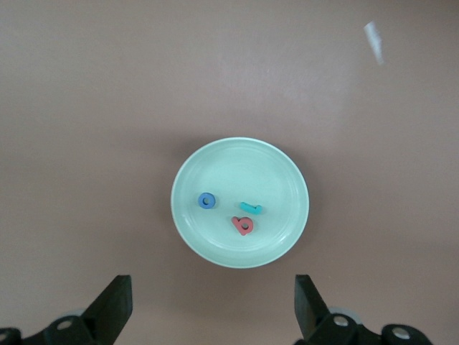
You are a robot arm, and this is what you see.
To bring the tool in line with the green plate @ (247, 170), nudge it right.
To be aimed dead at the green plate, I should move in my camera view up.
With respect to the gripper tips, the lateral displacement of the white scrap is 19.3 centimeters to the right.
The gripper, to aim squarely at the white scrap, must move in the image up.
As far as I can tell, the white scrap is 36.0 centimeters from the camera.
The forward distance from the fingertips along the gripper's axis to the green plate is 25.1 centimeters.
